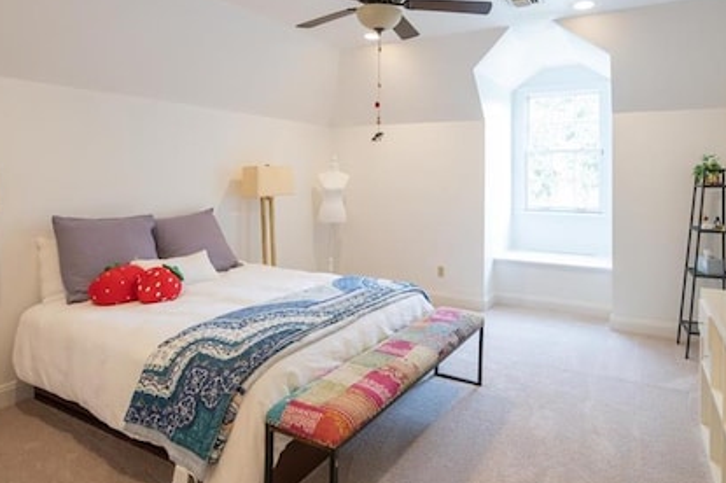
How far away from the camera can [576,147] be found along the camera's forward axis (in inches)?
190

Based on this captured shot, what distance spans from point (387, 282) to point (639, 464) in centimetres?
181

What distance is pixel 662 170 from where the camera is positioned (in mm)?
3679

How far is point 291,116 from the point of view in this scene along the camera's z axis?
193 inches

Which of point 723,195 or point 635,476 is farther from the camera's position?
point 723,195

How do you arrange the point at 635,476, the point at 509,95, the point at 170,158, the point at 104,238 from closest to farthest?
the point at 635,476
the point at 104,238
the point at 170,158
the point at 509,95

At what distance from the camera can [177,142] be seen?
3981mm

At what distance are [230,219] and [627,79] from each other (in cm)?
371

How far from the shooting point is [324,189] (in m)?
4.98

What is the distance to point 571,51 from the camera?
424cm

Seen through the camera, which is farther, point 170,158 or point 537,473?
point 170,158

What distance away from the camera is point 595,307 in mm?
4403

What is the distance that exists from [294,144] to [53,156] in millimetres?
2223

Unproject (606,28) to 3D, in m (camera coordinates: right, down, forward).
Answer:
(1.97, -1.72, 3.44)

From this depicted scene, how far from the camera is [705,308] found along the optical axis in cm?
215

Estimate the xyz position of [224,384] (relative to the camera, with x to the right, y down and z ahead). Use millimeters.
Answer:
(-529, 553, 2026)

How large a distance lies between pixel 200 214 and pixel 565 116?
3812 mm

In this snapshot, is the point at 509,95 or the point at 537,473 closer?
the point at 537,473

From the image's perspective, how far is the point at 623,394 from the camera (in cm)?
289

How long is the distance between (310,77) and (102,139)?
1955mm

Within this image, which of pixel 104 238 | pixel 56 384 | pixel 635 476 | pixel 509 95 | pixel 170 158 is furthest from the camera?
pixel 509 95

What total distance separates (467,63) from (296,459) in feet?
11.4

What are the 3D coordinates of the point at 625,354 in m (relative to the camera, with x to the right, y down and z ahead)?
(2.04, 0.87, 3.51)
